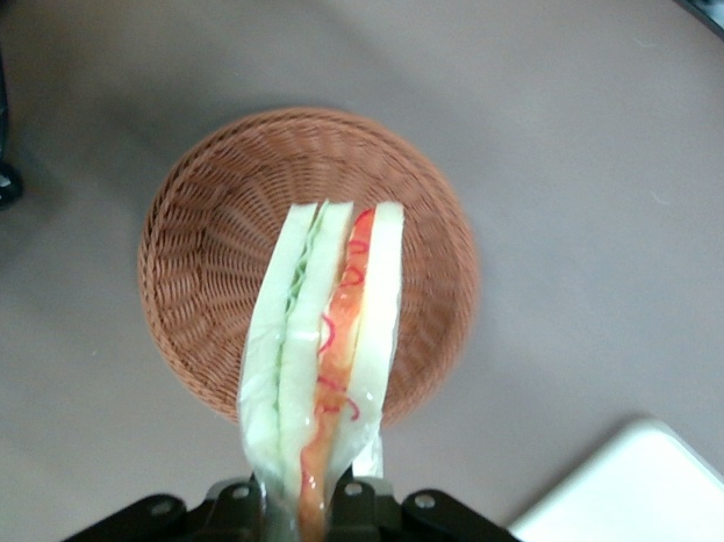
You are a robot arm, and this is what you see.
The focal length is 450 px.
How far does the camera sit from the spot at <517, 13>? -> Somewhere near 38.3 cm.
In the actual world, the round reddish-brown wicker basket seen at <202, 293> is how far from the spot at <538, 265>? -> It comes to 32.3 cm.
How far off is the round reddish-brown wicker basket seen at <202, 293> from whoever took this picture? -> About 43.5 cm.
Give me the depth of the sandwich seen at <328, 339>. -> It's about 13.8 cm away.
